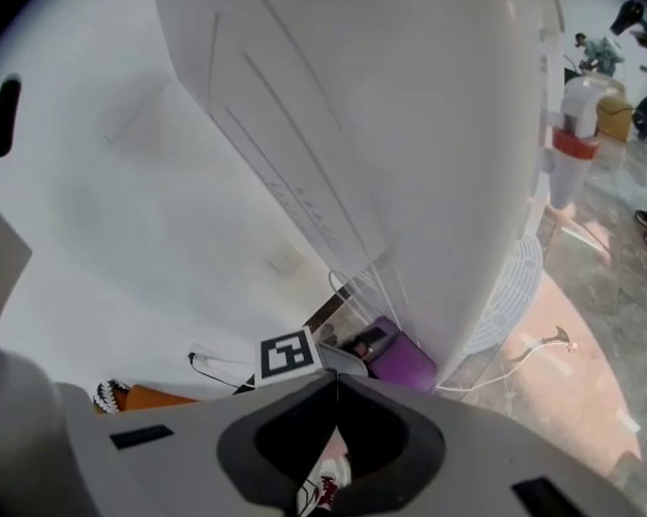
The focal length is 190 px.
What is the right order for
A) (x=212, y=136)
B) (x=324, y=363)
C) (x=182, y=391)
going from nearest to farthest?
1. (x=324, y=363)
2. (x=212, y=136)
3. (x=182, y=391)

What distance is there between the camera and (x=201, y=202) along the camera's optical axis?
413 mm

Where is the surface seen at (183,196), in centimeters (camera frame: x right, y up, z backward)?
(-32.8, 15.0, -38.6)

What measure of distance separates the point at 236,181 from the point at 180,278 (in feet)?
0.942

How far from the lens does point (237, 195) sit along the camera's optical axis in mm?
452

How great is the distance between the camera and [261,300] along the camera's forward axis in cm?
59.3

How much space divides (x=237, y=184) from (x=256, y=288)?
11.99 inches

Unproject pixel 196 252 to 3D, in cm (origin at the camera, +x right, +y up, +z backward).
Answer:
(-32.7, 2.2, -44.4)

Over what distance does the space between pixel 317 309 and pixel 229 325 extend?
1.123ft

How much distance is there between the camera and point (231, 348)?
0.599 m

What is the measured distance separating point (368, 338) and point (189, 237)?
1.544 ft

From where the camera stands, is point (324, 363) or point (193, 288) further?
point (193, 288)

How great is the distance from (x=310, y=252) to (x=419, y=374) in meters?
0.503

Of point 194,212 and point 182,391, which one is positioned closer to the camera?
point 194,212

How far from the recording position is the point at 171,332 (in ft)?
1.523

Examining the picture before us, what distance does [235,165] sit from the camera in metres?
0.423

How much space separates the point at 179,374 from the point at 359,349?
0.729 metres

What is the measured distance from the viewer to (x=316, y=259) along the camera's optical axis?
0.654m

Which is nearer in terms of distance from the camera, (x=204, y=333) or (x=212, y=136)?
(x=212, y=136)

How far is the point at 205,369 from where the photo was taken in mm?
570

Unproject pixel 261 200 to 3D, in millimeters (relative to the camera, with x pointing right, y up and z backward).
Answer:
(-166, 156, -489)

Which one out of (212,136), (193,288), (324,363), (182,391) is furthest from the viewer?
(182,391)

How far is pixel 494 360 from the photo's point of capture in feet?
1.431
